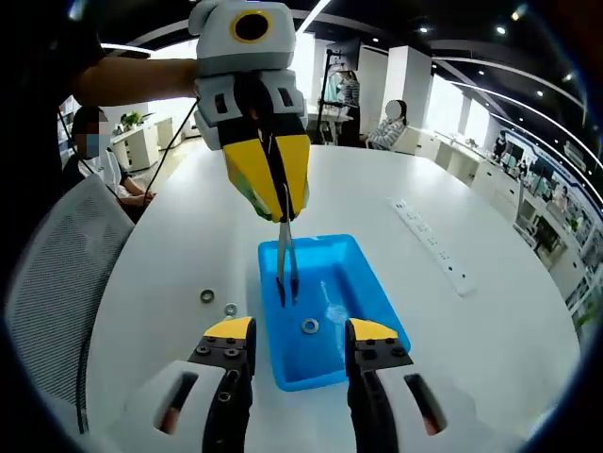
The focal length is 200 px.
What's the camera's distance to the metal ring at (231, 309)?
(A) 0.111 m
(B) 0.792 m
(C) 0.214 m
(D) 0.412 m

(C) 0.214 m

